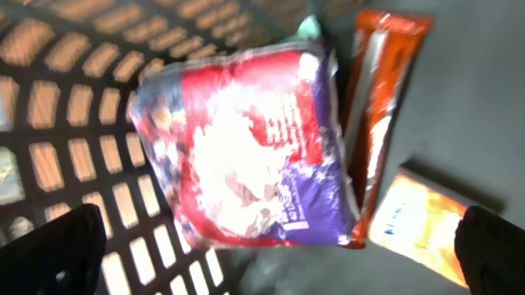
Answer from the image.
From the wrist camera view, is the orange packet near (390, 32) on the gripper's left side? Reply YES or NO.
NO
